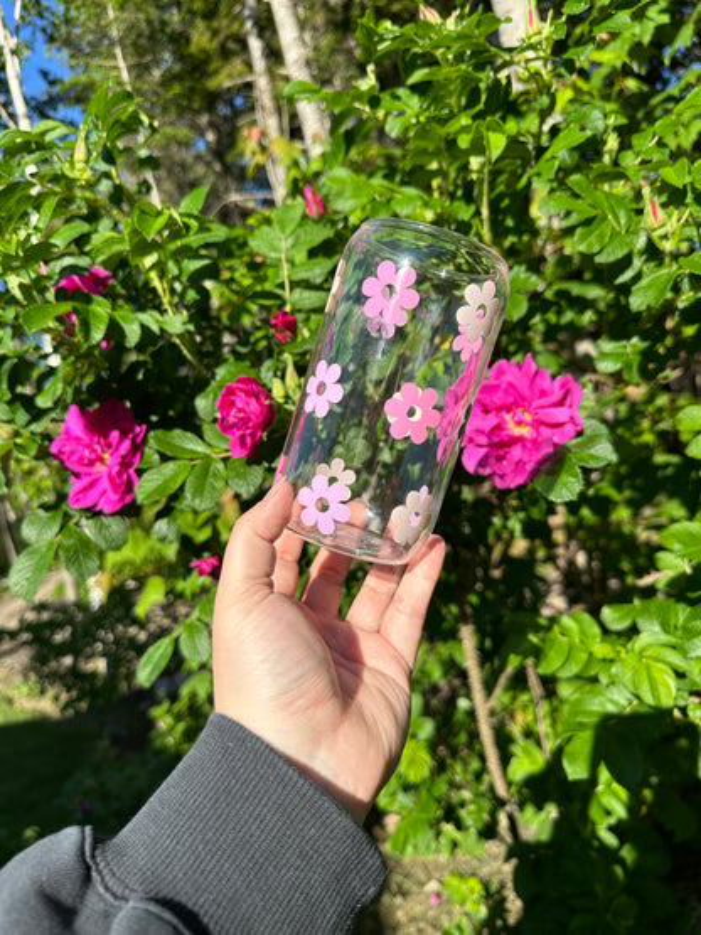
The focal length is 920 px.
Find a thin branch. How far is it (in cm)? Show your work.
Pixel: (489, 733)
Edge pixels: (462, 624), (513, 839)
Size in pixels = √((513 − 462)² + (839 − 624)²) = 221 px
Physical size ≈ 14.3 cm
Distance from the camera = focal length × physical size / size in pixels = 920 × 14.3 / 221 = 59.5 cm
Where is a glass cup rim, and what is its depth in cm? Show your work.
Pixel: (438, 235)
Edge pixels: (368, 218), (508, 265)
Size in pixels = √((508 − 368)² + (265 − 218)²) = 148 px
Physical size ≈ 6.0 cm
Distance from the camera = focal length × physical size / size in pixels = 920 × 6.0 / 148 = 37.3 cm
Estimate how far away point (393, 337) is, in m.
0.371
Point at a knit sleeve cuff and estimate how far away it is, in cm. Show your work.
Pixel: (243, 843)
Edge pixels: (132, 822), (385, 873)
Size in pixels = √((385 − 132)² + (873 − 822)²) = 258 px
Physical size ≈ 9.1 cm
Distance from the camera = focal length × physical size / size in pixels = 920 × 9.1 / 258 = 32.4 cm
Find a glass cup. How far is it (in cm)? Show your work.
Pixel: (390, 386)
Edge pixels: (342, 551), (437, 228)
Size in pixels = √((437 − 342)² + (551 − 228)²) = 337 px
Physical size ≈ 13.8 cm
Distance from the camera = focal length × physical size / size in pixels = 920 × 13.8 / 337 = 37.7 cm
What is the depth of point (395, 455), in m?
0.377
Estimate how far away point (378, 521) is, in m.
0.382
